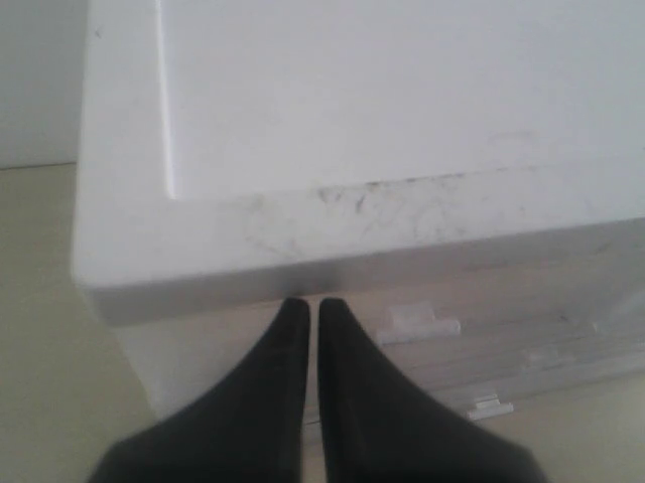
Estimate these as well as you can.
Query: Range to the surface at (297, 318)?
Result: Looks like 0.103 metres.
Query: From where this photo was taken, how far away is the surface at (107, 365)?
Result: It's about 0.321 metres away.
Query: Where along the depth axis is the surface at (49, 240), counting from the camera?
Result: 0.370 metres or so.
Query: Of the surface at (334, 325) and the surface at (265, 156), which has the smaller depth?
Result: The surface at (334, 325) is nearer.
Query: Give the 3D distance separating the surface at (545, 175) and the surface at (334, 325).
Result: They're about 0.070 metres apart.
